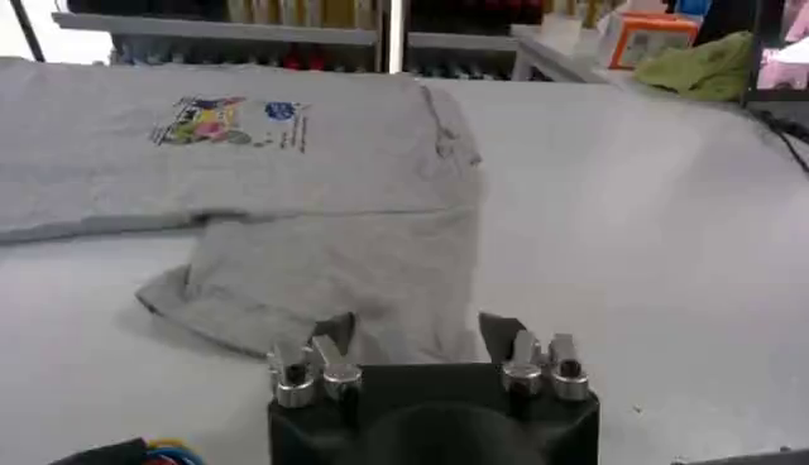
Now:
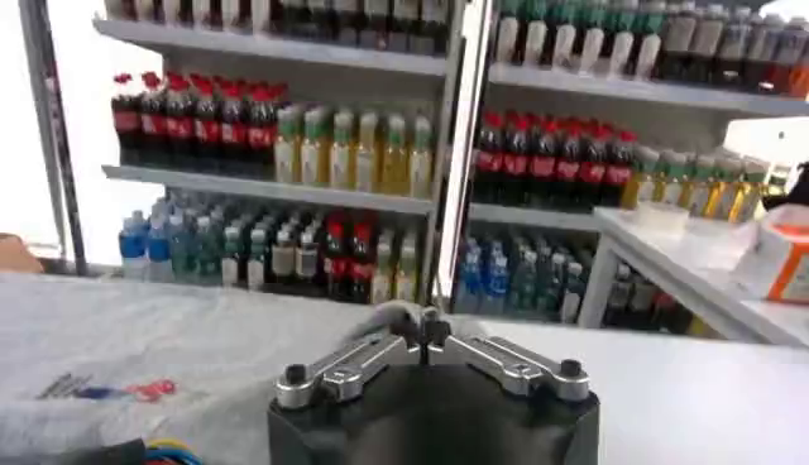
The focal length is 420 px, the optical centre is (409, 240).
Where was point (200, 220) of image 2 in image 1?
[164, 64]
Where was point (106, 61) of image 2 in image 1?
out of view
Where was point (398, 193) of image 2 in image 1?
[345, 27]
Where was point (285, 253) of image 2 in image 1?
hidden
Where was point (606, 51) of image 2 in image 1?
out of view
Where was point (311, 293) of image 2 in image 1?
hidden
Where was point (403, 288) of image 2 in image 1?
hidden
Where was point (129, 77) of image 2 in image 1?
out of view
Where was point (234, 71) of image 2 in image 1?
out of view
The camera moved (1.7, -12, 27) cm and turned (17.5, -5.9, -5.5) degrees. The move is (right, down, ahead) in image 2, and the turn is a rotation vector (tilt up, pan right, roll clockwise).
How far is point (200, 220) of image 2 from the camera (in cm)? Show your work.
Match in image 1: (164, 64)
Lens distortion: small
Corrected for the turn = (164, 64) rotated by (-17.5, 5.9, 5.5) degrees = (245, 189)
Shift in x = 245 - 200 = 45 px
Pixels from centre = 245 - 409 = -164 px
Depth = (focal length * move right - pixels from centre * move ahead) / shift = (420 * 1.7 - (-164) * 27) / 45 = (714 - (-4428)) / 45 = 5142 / 45 = 114.3 cm
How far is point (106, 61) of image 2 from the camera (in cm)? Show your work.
Match in image 1: out of view, so can't triangulate
Depth by eye ~ 163.6 cm
